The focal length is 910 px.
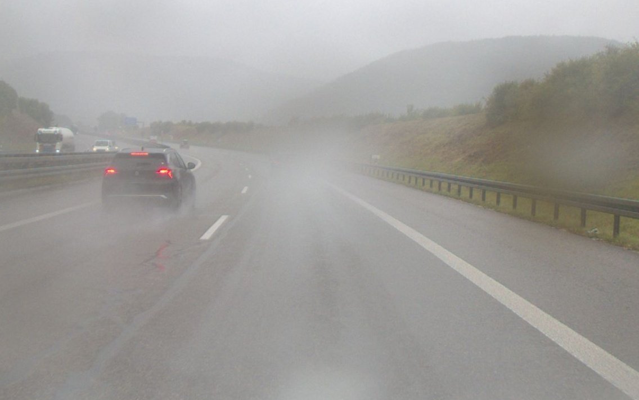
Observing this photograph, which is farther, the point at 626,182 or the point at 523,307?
the point at 626,182

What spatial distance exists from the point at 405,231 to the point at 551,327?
33.1 ft

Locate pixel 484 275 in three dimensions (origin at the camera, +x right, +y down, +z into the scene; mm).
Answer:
(2091, 907, 11520)

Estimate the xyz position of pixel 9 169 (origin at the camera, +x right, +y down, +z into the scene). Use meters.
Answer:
(-11.12, -1.05, 32.86)

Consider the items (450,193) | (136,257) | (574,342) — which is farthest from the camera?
(450,193)

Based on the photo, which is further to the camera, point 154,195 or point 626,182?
point 626,182

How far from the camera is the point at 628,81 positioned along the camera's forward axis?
126 ft

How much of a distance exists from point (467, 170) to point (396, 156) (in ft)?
38.6

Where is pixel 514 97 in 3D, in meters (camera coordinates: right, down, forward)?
(12.72, -6.34, 58.74)

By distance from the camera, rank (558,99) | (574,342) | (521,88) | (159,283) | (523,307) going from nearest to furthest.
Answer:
(574,342)
(523,307)
(159,283)
(558,99)
(521,88)

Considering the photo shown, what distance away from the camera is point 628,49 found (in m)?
39.1

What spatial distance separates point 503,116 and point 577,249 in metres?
46.4

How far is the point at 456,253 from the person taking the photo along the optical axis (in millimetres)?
13972

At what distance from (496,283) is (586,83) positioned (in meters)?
36.3

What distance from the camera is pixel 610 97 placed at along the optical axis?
38671 millimetres

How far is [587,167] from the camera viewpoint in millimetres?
33518

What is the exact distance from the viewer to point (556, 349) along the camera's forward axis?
725cm

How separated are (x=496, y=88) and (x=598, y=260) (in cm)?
4970

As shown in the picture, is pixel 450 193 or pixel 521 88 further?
pixel 521 88

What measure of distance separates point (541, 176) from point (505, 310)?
28.9 metres

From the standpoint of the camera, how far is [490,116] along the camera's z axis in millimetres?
63287

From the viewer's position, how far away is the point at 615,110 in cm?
3960

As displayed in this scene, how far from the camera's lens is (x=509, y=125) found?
2253 inches
